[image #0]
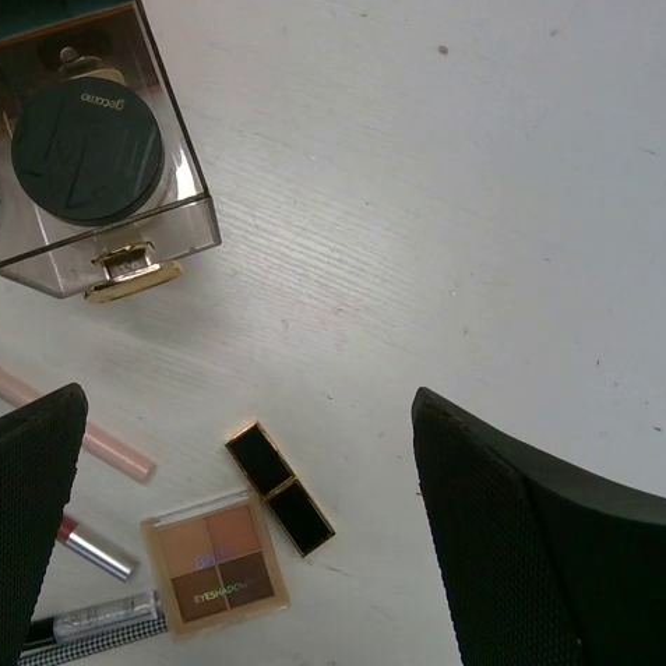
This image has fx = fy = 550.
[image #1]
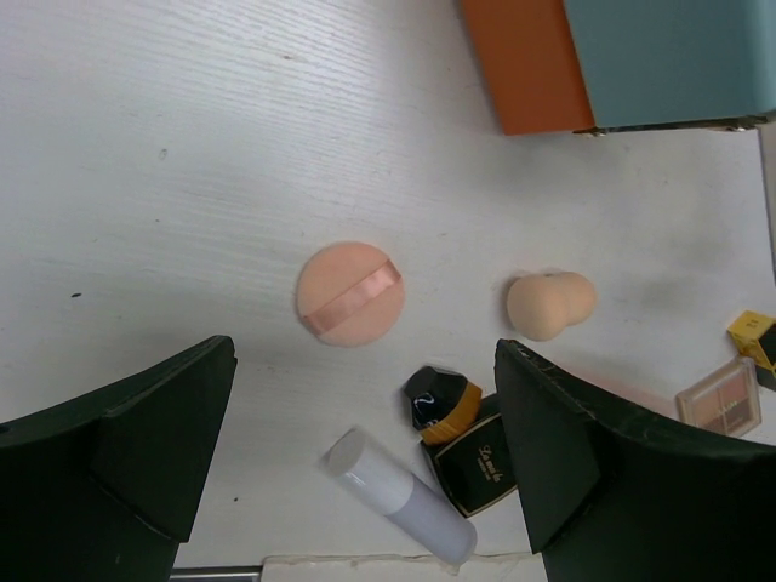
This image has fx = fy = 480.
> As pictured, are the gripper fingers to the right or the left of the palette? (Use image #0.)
right
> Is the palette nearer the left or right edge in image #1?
right
